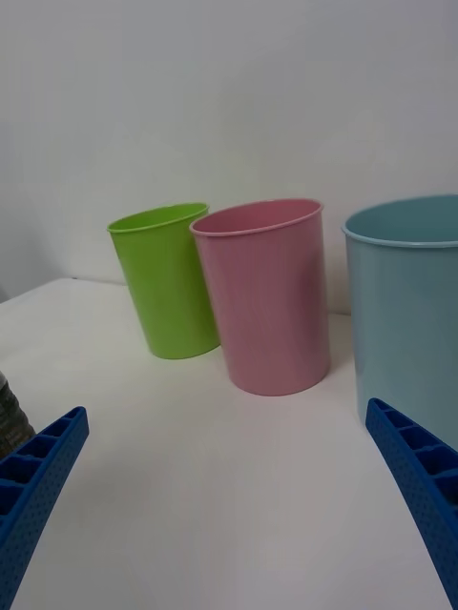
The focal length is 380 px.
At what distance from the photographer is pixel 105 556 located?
32.9 centimetres

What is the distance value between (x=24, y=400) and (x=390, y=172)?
64.4cm

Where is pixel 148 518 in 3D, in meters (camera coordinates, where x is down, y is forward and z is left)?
(0.202, 0.356, 0.073)

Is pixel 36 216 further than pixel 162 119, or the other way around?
pixel 36 216

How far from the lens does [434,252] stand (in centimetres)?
26.3

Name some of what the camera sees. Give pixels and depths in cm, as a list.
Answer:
- lime green bin [171,278]: 55.3 cm
- pink bin [269,296]: 42.4 cm
- light blue bin [407,304]: 29.6 cm

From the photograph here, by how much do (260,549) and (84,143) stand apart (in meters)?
0.879

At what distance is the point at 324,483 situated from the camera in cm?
35.5

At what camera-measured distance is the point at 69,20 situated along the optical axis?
725mm

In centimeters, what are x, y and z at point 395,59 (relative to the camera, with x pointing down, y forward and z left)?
(-31.0, 46.1, -21.2)

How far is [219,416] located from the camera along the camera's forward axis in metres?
0.470

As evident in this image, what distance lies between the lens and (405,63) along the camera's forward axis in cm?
45.8

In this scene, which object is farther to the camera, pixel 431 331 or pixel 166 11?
pixel 166 11

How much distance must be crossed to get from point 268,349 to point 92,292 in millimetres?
704

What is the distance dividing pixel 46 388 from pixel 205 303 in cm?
29.5

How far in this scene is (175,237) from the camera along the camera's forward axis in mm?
530

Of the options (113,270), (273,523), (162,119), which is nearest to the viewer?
(273,523)

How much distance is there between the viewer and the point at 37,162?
3.302 ft
